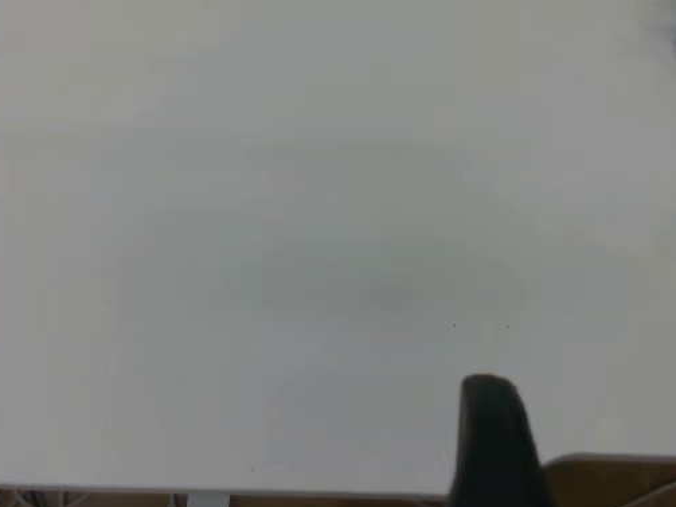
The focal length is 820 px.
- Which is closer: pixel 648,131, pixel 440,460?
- Pixel 440,460.
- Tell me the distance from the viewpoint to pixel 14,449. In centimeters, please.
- 45.2 cm.
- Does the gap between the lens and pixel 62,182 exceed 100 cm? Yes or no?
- No.
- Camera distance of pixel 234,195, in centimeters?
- 51.9 cm.
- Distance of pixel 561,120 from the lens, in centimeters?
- 54.2 cm.
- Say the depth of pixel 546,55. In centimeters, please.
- 56.4 cm.
